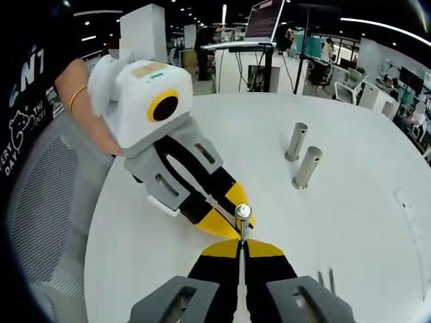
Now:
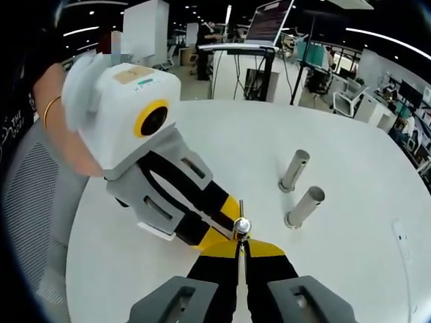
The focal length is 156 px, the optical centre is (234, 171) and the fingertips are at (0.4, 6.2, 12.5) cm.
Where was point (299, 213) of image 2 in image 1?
[304, 174]
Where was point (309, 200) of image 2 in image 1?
[310, 158]
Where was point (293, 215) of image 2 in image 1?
[299, 176]
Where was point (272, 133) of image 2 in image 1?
[276, 117]
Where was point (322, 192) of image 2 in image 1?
[319, 149]
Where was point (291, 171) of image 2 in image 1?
[294, 142]
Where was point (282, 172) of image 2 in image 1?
[286, 145]
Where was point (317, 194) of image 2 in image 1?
[315, 151]
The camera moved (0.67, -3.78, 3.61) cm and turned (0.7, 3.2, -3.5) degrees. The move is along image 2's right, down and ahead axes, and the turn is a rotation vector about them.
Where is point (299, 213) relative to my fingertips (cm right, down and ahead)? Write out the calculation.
Match in image 1: (304, 174)
Lens distortion: too large to triangulate
Estimated depth ≈ 15.8 cm
Right of the camera ≈ 7.2 cm
Down from the camera ≈ 4.7 cm
Offset = (right, down, depth) - fingertips = (7.2, 4.7, 15.8) - (0.4, 6.2, 12.5) = (6.8, -1.5, 3.3) cm
Between the fingers? no
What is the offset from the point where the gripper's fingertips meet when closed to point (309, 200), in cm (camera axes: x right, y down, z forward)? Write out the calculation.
Match in image 1: (310, 158)
Lens distortion: too large to triangulate
Estimated depth ≈ 13.9 cm
Right of the camera ≈ 7.4 cm
Down from the camera ≈ 2.9 cm
Offset = (right, down, depth) - fingertips = (7.4, 2.9, 13.9) - (0.4, 6.2, 12.5) = (7.0, -3.3, 1.4) cm
Between the fingers? no
